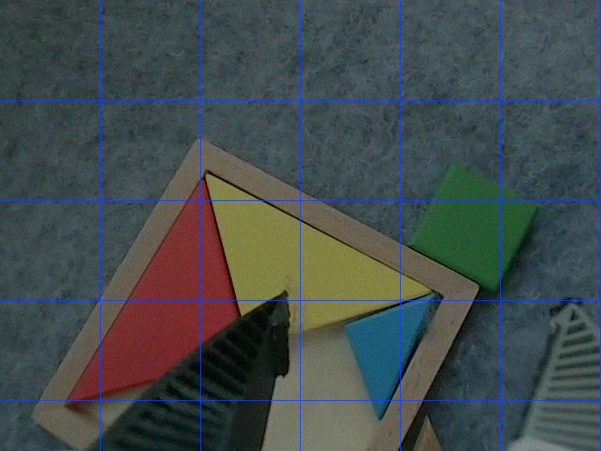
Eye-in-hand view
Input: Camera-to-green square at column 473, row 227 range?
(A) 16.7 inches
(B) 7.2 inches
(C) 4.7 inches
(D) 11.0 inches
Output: B
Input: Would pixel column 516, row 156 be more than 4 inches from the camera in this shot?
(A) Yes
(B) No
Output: A
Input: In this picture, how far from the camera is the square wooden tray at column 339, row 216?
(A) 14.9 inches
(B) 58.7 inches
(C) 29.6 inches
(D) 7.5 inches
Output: D
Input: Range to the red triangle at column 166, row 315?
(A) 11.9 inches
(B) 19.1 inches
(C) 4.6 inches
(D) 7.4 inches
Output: D
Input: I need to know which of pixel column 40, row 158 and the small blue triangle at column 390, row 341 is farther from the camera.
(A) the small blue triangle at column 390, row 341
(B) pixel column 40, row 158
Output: B
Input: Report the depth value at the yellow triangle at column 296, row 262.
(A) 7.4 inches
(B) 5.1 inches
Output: A
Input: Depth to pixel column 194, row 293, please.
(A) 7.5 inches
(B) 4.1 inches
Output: A
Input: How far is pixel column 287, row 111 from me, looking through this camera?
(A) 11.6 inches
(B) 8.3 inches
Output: B
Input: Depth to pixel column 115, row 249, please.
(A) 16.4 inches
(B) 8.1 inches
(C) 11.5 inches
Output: B
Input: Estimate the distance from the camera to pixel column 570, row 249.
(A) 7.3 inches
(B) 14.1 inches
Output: A
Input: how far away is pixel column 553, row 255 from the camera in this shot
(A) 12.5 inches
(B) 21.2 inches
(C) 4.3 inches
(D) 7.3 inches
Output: D
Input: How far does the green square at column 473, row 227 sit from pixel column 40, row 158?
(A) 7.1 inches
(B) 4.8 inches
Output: A
